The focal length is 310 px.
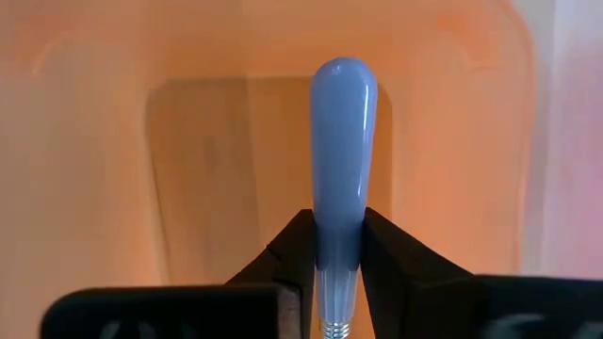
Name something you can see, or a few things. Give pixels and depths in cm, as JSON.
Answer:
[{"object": "purple-blue handle", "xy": [344, 141], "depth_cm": 8.0}]

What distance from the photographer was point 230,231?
136 mm

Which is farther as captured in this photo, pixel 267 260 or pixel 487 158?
pixel 487 158

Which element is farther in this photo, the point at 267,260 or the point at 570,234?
the point at 570,234

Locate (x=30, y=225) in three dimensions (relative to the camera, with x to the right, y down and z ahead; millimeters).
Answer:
(-120, 24, 131)

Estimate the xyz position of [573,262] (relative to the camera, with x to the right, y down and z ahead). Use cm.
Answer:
(12.9, 4.5, 14.7)

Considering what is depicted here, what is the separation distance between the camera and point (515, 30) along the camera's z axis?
0.129 meters

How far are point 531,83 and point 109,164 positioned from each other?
0.611 ft

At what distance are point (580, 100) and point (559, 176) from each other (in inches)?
1.38

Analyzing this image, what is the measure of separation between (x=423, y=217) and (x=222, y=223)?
9.1 cm

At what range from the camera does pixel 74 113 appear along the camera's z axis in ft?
0.410

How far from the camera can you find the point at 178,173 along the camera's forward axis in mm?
130

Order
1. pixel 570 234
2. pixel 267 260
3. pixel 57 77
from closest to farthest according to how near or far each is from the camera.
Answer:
pixel 267 260
pixel 57 77
pixel 570 234

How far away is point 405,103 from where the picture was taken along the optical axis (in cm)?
13.2

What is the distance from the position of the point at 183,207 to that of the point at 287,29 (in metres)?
0.087

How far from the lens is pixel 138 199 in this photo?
0.430ft

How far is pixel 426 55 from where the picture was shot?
0.129 metres

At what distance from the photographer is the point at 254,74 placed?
4.93 inches
